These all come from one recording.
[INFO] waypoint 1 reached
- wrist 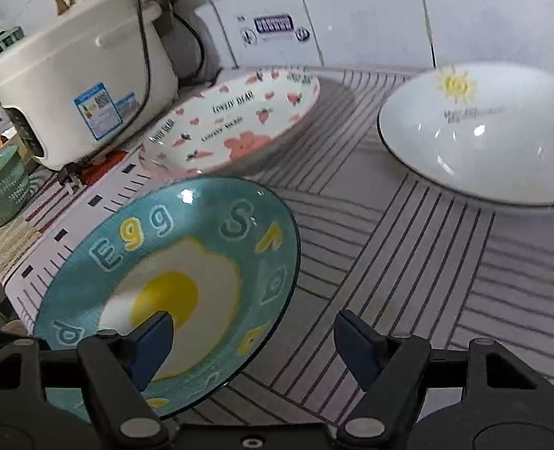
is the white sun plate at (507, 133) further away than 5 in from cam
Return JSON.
{"value": true}

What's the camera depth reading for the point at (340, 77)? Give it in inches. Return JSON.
{"value_in": 15.6}

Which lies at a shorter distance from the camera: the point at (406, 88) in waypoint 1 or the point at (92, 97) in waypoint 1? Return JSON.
{"value": "point at (406, 88) in waypoint 1"}

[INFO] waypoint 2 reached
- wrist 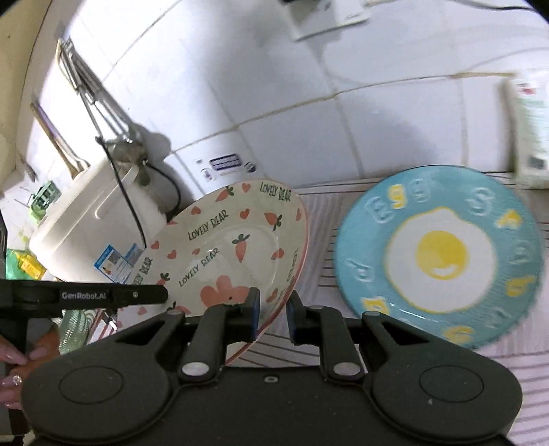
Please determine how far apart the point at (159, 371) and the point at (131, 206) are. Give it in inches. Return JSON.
{"value_in": 15.3}

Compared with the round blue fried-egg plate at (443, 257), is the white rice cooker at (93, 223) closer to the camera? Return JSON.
{"value": false}

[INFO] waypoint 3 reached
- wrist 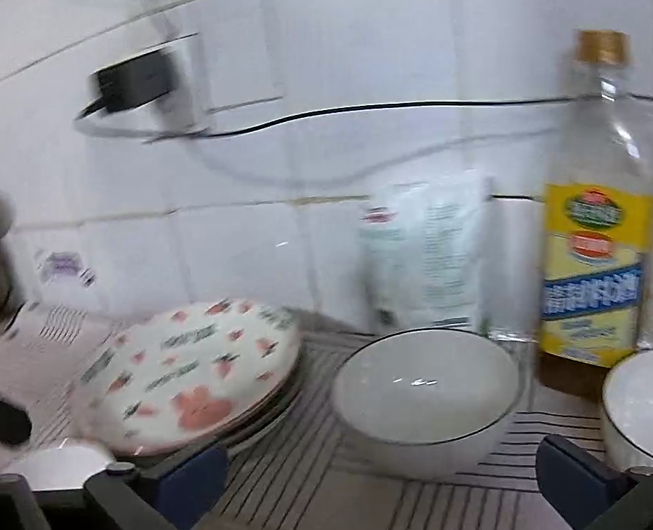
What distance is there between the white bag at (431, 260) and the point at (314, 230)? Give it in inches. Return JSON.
{"value_in": 4.7}

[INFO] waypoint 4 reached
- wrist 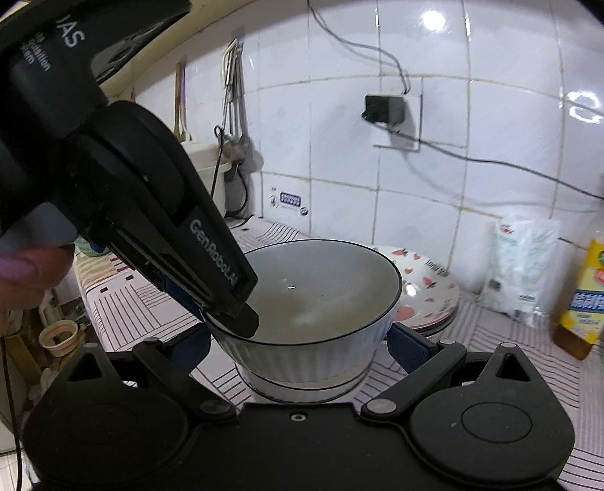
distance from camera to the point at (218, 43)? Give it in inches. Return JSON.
{"value_in": 21.2}

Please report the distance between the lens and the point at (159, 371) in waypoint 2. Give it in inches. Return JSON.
{"value_in": 2.0}

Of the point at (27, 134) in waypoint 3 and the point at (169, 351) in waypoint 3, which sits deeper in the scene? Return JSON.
{"value": "point at (27, 134) in waypoint 3"}

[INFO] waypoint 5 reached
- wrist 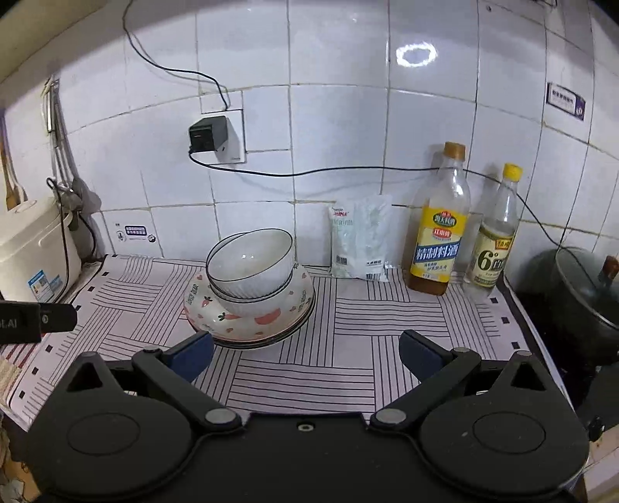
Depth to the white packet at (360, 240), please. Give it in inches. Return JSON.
{"value_in": 18.6}

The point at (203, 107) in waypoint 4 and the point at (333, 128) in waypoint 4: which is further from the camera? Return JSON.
{"value": "point at (203, 107) in waypoint 4"}

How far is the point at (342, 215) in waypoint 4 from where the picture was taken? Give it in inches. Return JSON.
{"value_in": 21.5}

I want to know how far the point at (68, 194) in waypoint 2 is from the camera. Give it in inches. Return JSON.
{"value_in": 12.2}

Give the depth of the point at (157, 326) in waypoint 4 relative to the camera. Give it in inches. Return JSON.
{"value_in": 12.9}

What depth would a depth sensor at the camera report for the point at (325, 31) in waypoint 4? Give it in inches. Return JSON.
{"value_in": 15.1}

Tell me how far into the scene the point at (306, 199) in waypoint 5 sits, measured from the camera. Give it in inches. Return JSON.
{"value_in": 19.1}

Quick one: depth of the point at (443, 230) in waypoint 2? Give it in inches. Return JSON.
{"value_in": 8.0}

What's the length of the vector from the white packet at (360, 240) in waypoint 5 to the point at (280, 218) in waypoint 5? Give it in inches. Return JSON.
{"value_in": 5.9}

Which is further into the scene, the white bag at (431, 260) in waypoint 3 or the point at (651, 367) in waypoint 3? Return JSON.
{"value": "white bag at (431, 260) in waypoint 3"}

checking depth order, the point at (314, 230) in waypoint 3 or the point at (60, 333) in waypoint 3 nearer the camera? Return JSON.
{"value": "point at (314, 230) in waypoint 3"}

